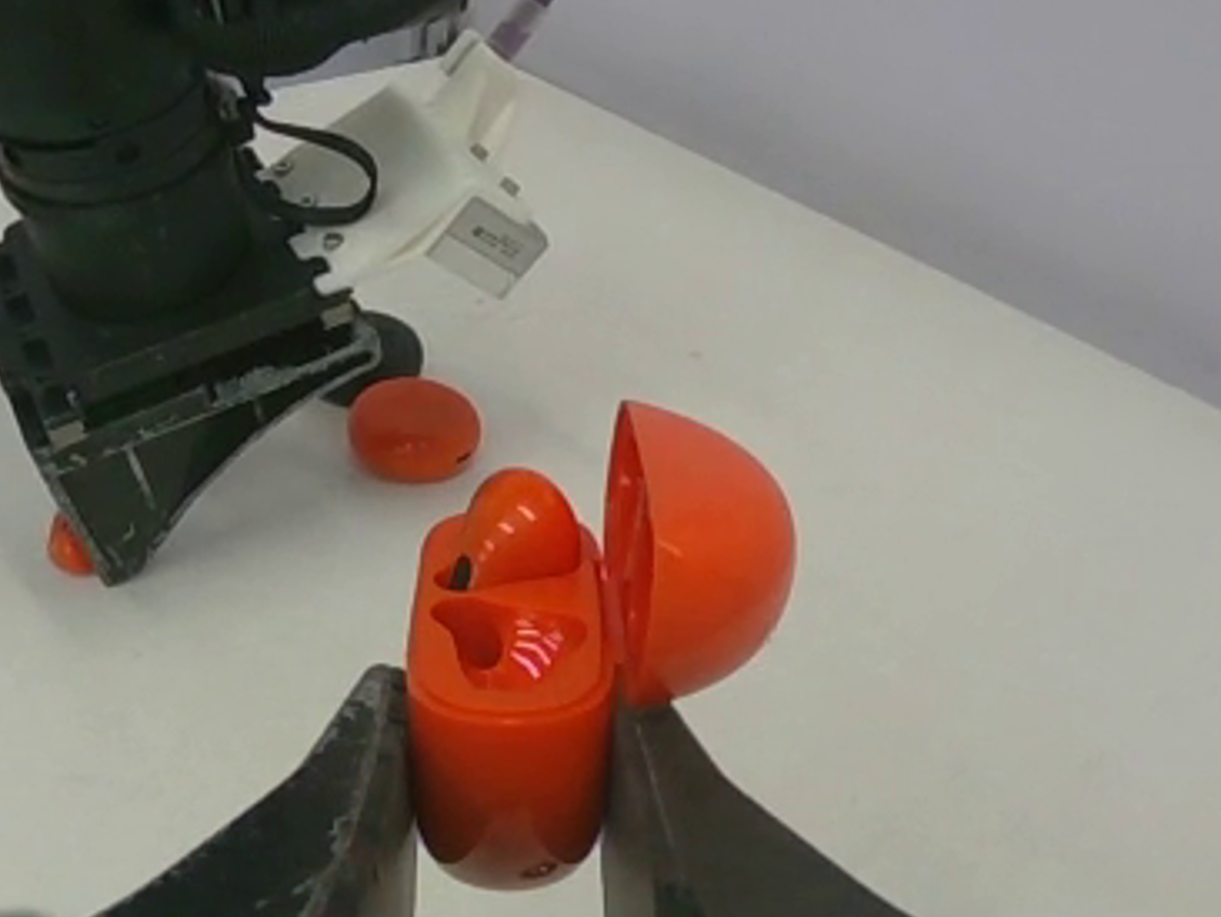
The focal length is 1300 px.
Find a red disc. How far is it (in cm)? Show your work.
Position in the image: (408, 428)
Endpoints: (348, 430), (478, 430)
Size in pixels = 478 - 348 = 130 px
Actual size ≈ 4.7 cm
Distance = focal length × actual size / size in pixels = 1300 × 4.7 / 130 = 47.0 cm
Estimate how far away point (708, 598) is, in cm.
11.9
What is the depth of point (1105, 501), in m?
0.52
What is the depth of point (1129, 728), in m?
0.41
